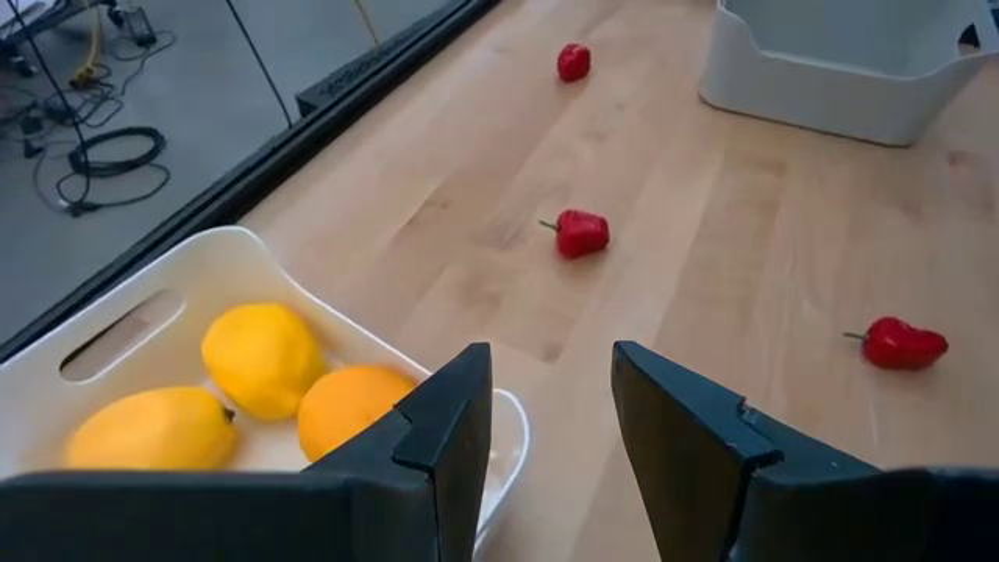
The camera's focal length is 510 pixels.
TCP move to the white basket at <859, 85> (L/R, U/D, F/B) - Right: 260 millimeters, up: 70 millimeters and forward: 315 millimeters.
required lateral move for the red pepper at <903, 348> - Right.
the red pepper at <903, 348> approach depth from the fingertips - 147 millimeters.
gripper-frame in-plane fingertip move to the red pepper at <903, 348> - Right: 205 millimeters and down: 68 millimeters.
